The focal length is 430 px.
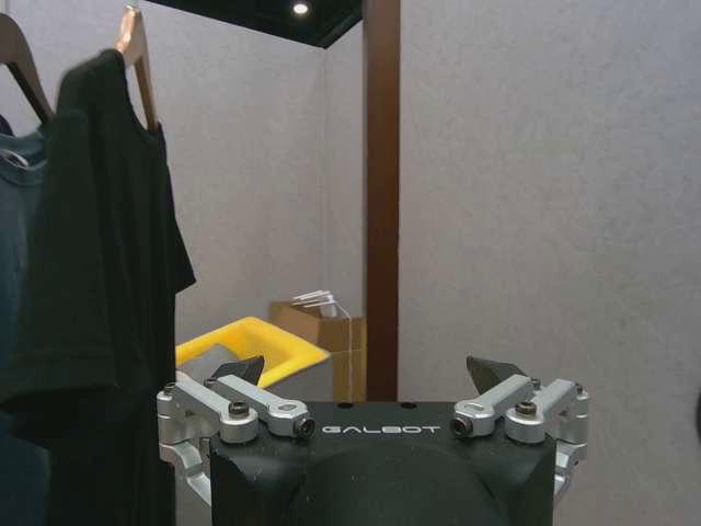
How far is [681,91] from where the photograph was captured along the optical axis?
0.561 m

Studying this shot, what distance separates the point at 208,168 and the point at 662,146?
3.670 ft

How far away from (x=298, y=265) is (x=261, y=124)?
0.472 metres

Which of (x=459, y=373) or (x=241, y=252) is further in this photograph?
(x=241, y=252)

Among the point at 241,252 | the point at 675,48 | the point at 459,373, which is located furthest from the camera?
the point at 241,252

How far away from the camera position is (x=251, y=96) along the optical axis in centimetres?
134.4

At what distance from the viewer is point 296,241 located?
57.08 inches

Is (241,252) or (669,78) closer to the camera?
(669,78)

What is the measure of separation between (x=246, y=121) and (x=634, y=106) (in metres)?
1.055

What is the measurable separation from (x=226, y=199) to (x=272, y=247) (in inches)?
8.23

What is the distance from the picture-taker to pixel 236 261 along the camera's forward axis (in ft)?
4.439

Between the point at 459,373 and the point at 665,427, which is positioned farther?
the point at 459,373

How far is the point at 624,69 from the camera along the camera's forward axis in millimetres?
621

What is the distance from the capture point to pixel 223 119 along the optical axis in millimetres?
1309

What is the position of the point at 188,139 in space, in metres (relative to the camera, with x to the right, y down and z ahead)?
(-0.460, -0.372, 1.263)

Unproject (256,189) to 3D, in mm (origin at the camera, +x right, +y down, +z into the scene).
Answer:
(-282, -246, 1379)

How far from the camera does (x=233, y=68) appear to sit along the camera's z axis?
1314 mm

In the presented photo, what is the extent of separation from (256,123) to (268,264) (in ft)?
1.487

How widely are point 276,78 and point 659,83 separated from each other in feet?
3.573

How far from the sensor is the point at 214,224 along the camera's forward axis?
4.320ft

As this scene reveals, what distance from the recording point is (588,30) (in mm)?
663

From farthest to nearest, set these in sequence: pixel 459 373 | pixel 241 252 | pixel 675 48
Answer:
1. pixel 241 252
2. pixel 459 373
3. pixel 675 48

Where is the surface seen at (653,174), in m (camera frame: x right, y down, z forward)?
(0.427, -0.125, 0.587)
